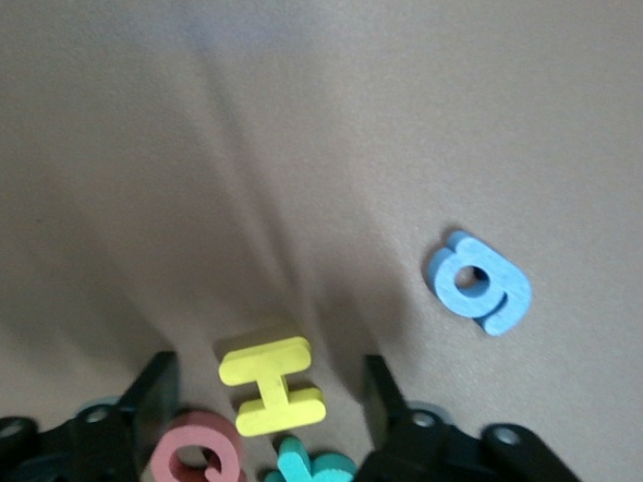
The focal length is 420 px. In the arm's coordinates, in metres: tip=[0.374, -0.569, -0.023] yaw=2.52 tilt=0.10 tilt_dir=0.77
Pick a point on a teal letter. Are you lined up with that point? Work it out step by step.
Teal letter: at (310, 467)
Spot straight below the gripper: (271, 384)
Offset right in the picture ≈ 0.014 m
Offset up in the picture ≈ -0.023 m
Picture right, in the arm's axes = (cos(yaw), sin(yaw)) = (cos(2.52), sin(2.52)) = (-0.813, 0.582)
Picture up, in the arm's axes = (-sin(yaw), cos(yaw)) = (-0.582, -0.813)
Move = offset right × picture right + offset up × picture up = 0.014 × (-0.813, 0.582) + (-0.023) × (-0.582, -0.813) = (0.002, 0.027) m
New position = tip + move = (0.374, -0.569) + (0.002, 0.027) = (0.376, -0.542) m
Length of the move = √(0.002² + 0.027²) = 0.027 m
Lined up (within 0.02 m)? 0.027 ≥ 0.02, so no
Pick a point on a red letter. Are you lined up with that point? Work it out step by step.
Red letter: at (199, 455)
Spot straight below the gripper: (271, 384)
Offset right in the picture ≈ -0.026 m
Offset up in the picture ≈ -0.021 m
Picture right, in the arm's axes = (cos(yaw), sin(yaw)) = (cos(2.52), sin(2.52)) = (-0.813, 0.582)
Picture up, in the arm's axes = (-sin(yaw), cos(yaw)) = (-0.582, -0.813)
Move = offset right × picture right + offset up × picture up = -0.026 × (-0.813, 0.582) + (-0.021) × (-0.582, -0.813) = (0.033, 0.002) m
New position = tip + move = (0.374, -0.569) + (0.033, 0.002) = (0.407, -0.567) m
Length of the move = √(0.033² + 0.002²) = 0.033 m
Lined up (within 0.02 m)? 0.033 ≥ 0.02, so no
